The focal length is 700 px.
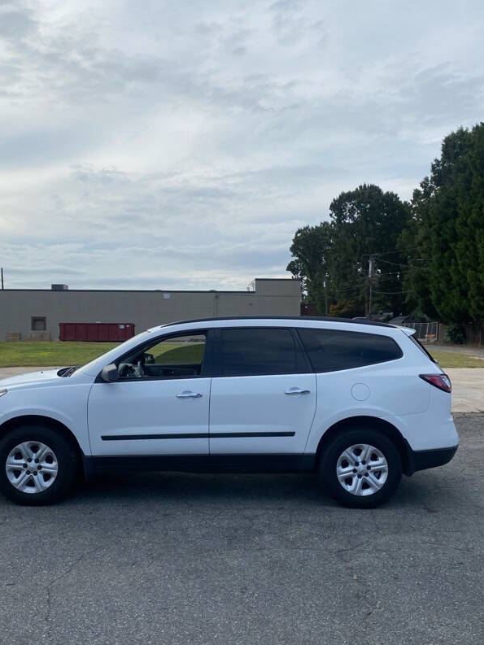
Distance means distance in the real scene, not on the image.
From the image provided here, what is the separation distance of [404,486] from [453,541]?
1842 mm

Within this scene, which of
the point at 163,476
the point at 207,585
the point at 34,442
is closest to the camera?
the point at 207,585

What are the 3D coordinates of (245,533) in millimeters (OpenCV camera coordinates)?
(26, 1709, 5673)

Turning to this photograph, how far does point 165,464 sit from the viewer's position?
639 cm

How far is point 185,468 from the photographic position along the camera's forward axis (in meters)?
6.45

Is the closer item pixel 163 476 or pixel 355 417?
pixel 355 417

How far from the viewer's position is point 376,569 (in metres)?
4.85

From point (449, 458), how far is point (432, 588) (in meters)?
2.23

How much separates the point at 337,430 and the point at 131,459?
6.28 ft

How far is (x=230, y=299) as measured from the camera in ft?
224

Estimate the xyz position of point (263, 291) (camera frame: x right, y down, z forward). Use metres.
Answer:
(2.05, -3.00, 68.39)

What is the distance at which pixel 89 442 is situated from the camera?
6.36 metres

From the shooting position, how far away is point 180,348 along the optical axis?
694 centimetres

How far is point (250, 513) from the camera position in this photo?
626 centimetres

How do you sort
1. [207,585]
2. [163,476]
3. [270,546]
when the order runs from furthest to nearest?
[163,476] → [270,546] → [207,585]

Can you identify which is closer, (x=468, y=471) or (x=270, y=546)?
(x=270, y=546)

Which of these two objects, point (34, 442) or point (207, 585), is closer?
point (207, 585)

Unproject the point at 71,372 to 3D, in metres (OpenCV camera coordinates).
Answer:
(-1.69, 0.50, 6.93)

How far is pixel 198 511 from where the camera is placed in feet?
20.7

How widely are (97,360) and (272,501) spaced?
2.16 meters

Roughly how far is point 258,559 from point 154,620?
1.22 meters

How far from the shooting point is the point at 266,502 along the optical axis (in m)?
6.67

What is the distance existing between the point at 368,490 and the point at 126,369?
8.25 feet
